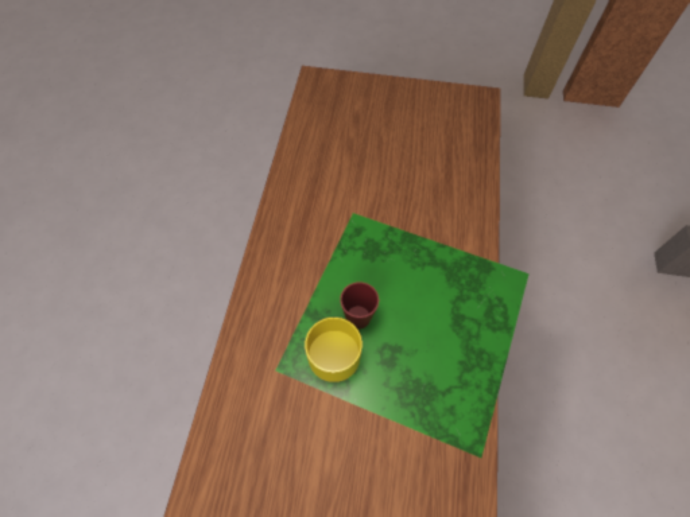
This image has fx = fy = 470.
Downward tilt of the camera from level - 61°
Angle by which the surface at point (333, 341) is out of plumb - 90°
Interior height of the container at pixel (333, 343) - 0.063 m
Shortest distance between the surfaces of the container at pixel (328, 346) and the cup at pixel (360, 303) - 0.008 m
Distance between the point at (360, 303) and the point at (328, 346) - 0.106 m
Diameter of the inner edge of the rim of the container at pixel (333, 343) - 0.096 m
